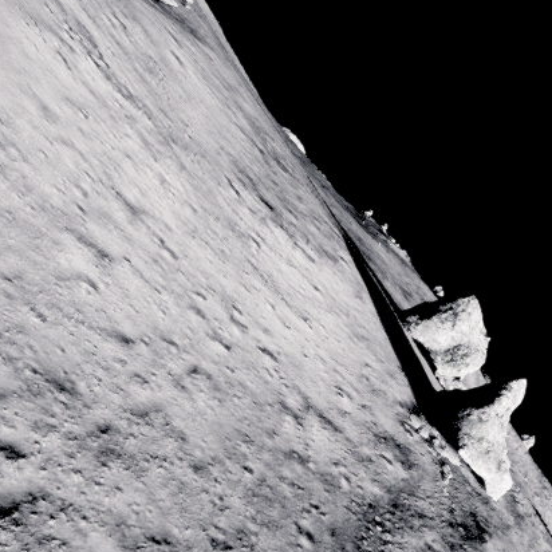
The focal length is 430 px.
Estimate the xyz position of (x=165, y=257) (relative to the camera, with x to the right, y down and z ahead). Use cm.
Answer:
(-400, -59, 1525)

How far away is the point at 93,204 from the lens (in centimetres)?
1342

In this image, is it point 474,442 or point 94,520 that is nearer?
point 94,520

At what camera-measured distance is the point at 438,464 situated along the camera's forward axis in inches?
971

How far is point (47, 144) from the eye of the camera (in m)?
12.9

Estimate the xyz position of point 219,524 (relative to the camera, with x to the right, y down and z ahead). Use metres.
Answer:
(-1.49, 6.57, 10.45)

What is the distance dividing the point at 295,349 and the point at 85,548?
531 inches

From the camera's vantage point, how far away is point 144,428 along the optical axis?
33.8 feet

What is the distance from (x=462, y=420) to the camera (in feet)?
89.1

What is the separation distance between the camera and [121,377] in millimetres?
10637

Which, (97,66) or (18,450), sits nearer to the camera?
(18,450)

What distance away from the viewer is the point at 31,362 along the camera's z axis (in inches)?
339

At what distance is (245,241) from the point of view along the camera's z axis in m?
21.7

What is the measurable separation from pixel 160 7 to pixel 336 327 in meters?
25.1

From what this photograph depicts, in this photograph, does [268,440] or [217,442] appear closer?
[217,442]

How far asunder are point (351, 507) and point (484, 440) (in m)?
14.6

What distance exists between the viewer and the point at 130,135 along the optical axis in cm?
1742

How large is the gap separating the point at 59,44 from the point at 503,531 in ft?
109

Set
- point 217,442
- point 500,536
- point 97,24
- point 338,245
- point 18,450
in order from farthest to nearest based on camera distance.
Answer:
point 338,245, point 500,536, point 97,24, point 217,442, point 18,450

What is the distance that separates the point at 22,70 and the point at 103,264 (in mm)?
6727

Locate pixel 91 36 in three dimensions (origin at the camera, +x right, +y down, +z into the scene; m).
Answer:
(-7.70, -9.74, 18.50)

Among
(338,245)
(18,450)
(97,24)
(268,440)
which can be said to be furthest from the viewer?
(338,245)

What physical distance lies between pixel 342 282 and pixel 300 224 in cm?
506
